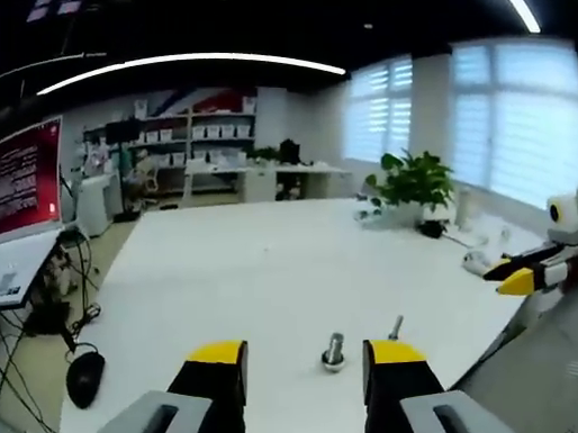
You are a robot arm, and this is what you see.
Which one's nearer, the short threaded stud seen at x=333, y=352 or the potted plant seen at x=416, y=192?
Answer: The short threaded stud is closer.
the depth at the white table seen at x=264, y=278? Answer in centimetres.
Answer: It's about 56.7 centimetres away.
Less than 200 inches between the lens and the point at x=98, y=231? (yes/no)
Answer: yes
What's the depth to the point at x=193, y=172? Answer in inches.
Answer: Depth: 109.4 inches.
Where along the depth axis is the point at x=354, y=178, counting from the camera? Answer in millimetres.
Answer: Maybe 4067 millimetres.
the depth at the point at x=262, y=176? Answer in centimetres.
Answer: 316.4 centimetres from the camera.
